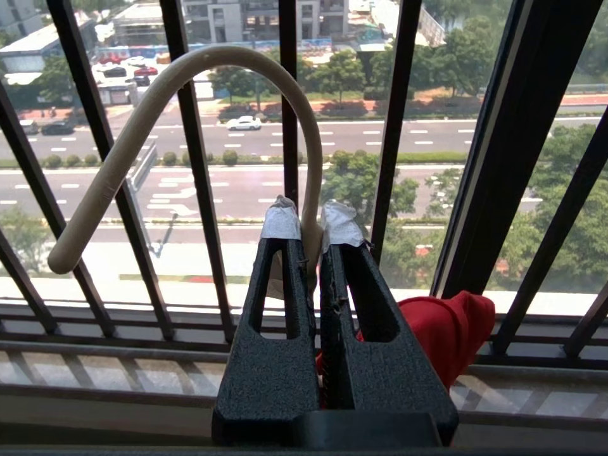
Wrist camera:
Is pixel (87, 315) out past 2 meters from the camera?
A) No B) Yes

A

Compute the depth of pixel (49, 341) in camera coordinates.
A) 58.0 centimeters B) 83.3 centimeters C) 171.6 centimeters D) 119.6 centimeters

B

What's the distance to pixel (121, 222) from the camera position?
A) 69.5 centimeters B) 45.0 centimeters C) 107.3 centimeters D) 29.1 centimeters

A

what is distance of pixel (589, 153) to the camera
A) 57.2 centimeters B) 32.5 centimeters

A

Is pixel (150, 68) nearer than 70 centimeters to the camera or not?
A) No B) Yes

B

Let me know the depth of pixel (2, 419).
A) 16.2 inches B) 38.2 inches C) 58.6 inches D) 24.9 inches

B

